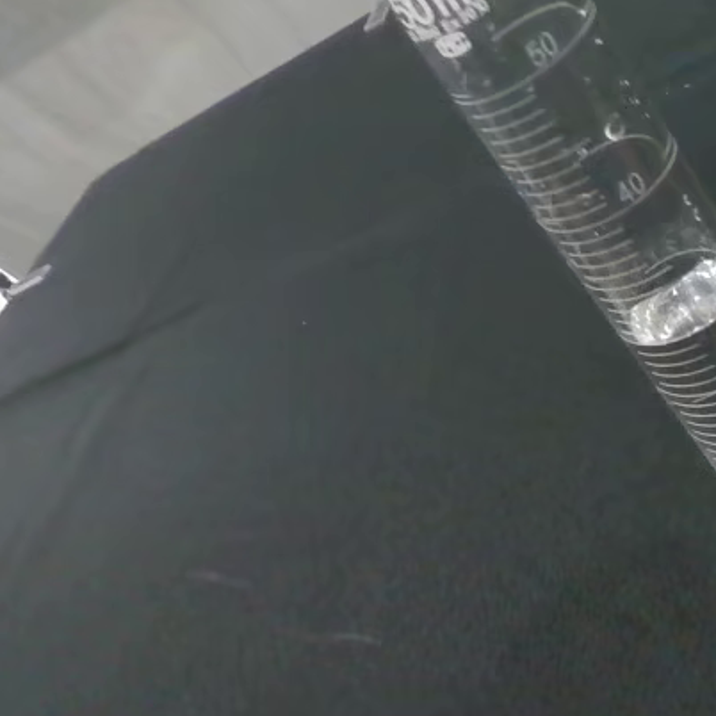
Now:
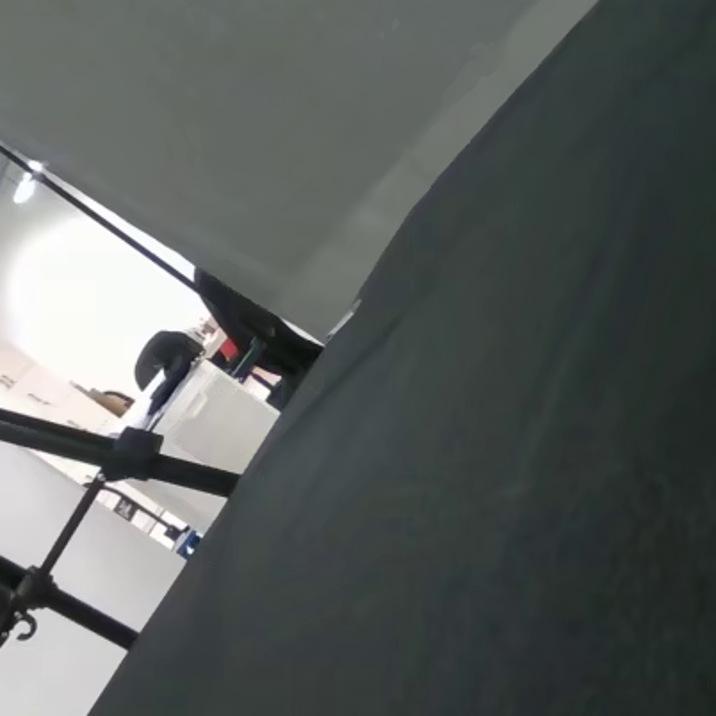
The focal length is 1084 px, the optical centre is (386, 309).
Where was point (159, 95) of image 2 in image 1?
out of view
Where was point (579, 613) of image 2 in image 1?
out of view
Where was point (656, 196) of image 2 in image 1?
[463, 370]
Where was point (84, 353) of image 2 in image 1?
out of view
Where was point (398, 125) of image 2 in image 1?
[52, 25]
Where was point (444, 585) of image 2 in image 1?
[296, 711]
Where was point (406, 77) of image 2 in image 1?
out of view
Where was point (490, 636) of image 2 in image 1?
out of view
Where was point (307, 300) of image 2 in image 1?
out of view
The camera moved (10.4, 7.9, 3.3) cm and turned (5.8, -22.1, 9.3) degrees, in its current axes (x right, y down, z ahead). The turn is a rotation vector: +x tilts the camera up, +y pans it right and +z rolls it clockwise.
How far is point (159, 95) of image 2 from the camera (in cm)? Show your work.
Same point in image 1: out of view, so can't triangulate
Estimated depth: about 194.0 cm
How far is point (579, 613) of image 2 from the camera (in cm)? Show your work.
Same point in image 1: out of view, so can't triangulate
Estimated depth: about 19.7 cm
